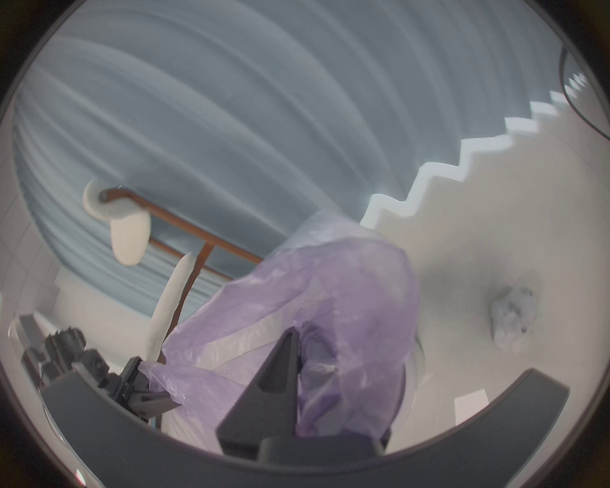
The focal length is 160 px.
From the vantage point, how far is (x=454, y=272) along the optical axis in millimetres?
285

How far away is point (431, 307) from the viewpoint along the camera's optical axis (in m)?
0.296

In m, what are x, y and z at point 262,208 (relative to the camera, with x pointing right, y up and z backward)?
(-0.129, 0.110, -0.501)

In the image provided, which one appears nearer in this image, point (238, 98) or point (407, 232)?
point (238, 98)

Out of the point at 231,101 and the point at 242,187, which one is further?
the point at 242,187

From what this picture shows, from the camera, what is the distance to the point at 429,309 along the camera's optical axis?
298 mm

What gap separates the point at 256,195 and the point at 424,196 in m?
0.505

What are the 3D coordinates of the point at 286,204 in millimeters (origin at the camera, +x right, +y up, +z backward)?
(-55, 124, -507)

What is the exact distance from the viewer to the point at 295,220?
0.552 metres

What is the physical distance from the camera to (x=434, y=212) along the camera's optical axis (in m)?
0.374

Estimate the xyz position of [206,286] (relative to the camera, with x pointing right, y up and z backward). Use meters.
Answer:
(-0.581, -0.252, -0.881)

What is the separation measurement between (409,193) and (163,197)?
2.653ft

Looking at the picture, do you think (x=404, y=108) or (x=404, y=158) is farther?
(x=404, y=158)

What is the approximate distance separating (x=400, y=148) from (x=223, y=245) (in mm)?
579

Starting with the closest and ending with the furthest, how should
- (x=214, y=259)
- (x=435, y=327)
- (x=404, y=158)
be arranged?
(x=435, y=327), (x=404, y=158), (x=214, y=259)

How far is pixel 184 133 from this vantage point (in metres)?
0.329

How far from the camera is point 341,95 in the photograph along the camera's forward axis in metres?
0.280

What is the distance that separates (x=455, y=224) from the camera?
0.318 metres

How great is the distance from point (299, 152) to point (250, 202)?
20.9cm

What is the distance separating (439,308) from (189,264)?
2.066ft

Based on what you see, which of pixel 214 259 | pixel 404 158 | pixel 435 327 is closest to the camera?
pixel 435 327

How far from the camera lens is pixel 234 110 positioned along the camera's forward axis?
291 mm

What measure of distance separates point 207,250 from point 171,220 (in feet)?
0.463
